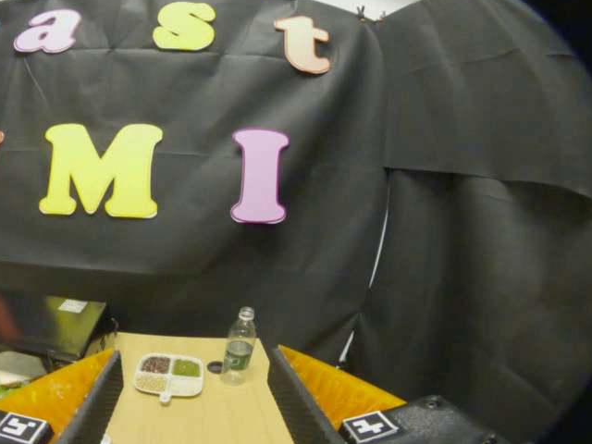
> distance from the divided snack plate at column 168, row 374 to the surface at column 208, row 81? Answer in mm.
Around 872mm.
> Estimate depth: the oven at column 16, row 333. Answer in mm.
Around 288mm.
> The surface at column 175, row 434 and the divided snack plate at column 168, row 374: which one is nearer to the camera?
The surface at column 175, row 434.
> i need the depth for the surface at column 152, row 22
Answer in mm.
Around 652mm.
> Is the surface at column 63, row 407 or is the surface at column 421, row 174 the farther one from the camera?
The surface at column 421, row 174.
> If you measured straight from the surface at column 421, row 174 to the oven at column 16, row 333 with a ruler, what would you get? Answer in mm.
Around 1076mm.
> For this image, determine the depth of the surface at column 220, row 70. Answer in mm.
Around 757mm.
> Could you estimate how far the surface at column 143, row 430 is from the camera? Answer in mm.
Around 353mm.
